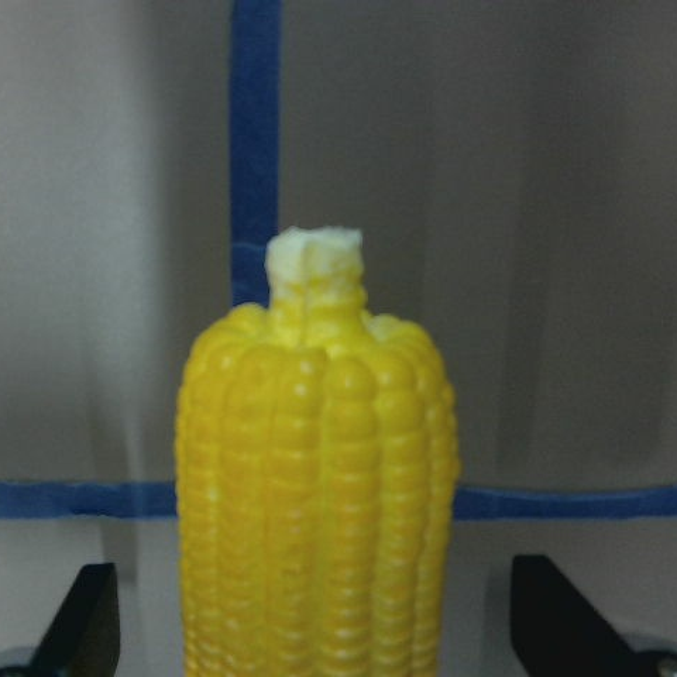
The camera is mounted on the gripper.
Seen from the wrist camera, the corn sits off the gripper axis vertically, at 0.04 metres up.
